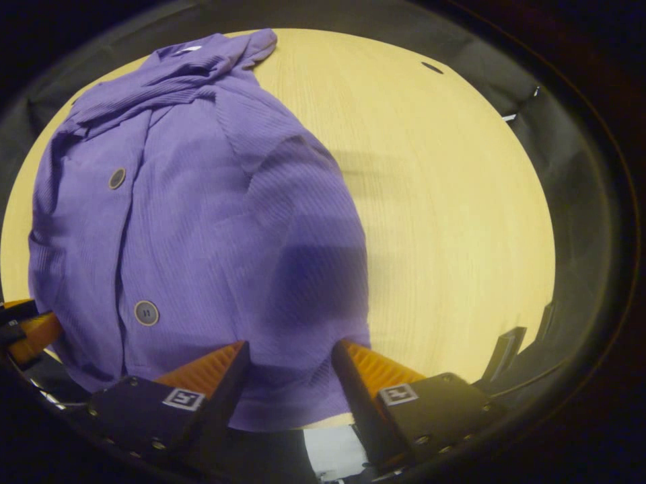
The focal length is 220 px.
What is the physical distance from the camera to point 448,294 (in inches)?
6.03

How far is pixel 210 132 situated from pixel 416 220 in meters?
0.189

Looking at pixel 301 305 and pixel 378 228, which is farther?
pixel 378 228

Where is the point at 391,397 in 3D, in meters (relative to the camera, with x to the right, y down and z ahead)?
(0.031, 0.069, 0.062)

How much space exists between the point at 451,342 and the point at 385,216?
0.453 ft

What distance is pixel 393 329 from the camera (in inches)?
5.53

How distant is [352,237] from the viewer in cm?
12.5

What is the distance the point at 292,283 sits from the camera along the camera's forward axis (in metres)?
0.112

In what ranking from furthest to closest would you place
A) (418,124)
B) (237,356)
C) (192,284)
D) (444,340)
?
(418,124)
(444,340)
(192,284)
(237,356)

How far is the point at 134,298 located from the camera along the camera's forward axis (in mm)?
110

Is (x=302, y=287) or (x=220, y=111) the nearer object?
(x=302, y=287)

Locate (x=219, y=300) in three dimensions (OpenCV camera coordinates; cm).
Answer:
(-6.4, 4.2, 12.0)

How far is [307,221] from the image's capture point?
117 mm

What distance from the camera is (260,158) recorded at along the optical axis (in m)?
0.131

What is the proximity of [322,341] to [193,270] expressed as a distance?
9.8 centimetres

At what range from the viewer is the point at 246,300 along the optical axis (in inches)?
4.68

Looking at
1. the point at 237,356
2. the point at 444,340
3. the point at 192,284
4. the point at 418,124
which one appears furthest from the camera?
the point at 418,124

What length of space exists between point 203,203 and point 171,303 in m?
0.084

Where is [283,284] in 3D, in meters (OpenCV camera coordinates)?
(-0.021, 0.026, 0.112)

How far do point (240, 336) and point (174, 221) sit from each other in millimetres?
102

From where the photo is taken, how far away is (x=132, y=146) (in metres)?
0.126

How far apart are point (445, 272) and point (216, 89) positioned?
27.4 centimetres

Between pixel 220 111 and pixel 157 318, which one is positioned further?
pixel 220 111
